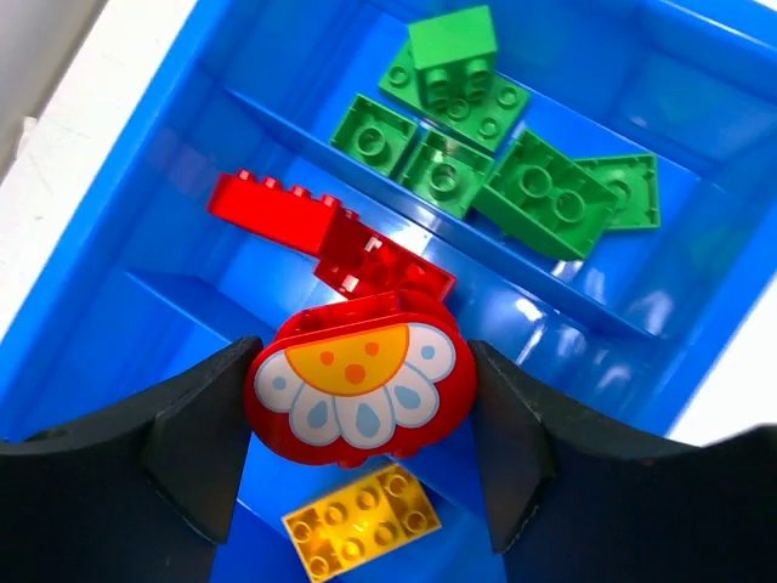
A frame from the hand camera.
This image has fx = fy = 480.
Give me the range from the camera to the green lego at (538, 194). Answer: 18.6 centimeters
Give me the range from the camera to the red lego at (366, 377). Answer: 12.1 centimeters
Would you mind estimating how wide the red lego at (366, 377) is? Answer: 6.0 centimeters
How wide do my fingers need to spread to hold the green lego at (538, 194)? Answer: 4.9 centimeters
